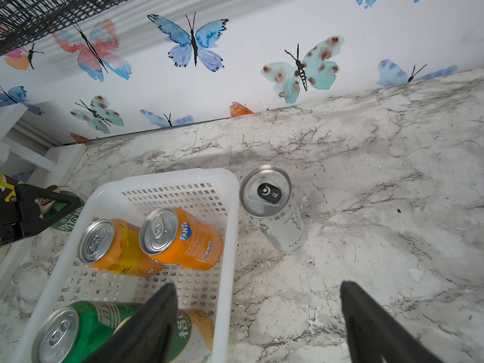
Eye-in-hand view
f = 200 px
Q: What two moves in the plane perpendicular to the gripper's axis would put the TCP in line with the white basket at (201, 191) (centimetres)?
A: left by 8.1 and down by 6.1
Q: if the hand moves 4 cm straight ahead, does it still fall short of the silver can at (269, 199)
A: Yep
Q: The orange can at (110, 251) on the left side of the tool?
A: Yep
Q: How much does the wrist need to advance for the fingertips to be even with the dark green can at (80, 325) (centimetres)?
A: 6.7
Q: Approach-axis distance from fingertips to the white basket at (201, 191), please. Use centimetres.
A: 20.2
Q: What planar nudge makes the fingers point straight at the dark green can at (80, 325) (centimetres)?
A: left by 18.9 and down by 14.2
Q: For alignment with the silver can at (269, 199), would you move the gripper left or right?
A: right
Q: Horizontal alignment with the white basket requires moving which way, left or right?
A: left
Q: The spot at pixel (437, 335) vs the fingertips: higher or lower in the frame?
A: Lower
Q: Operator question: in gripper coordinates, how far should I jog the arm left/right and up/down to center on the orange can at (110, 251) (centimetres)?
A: left by 18.1 and down by 9.9
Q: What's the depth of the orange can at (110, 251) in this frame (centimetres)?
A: 25.3
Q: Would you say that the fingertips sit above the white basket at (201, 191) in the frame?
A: Nope
